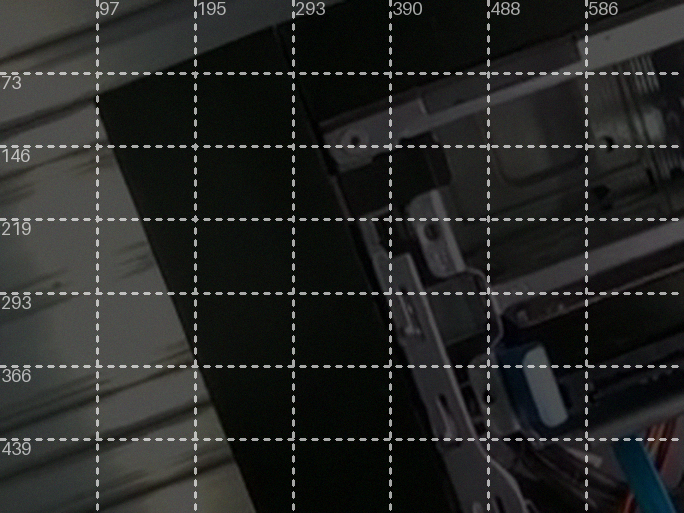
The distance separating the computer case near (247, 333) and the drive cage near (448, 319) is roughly 4.6 cm.
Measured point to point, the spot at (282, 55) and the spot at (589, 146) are 20.0 cm apart.
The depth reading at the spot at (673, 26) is 17.6 cm.
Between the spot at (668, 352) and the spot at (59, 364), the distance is 23.4 cm.
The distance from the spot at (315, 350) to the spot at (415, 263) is 3.0 cm.
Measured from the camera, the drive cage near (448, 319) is 19.6 cm away.
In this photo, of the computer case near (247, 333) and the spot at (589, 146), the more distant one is the spot at (589, 146).
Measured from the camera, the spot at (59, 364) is 35.0 cm away.
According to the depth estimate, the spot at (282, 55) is 16.9 cm from the camera.
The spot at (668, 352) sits 19.4 cm from the camera.
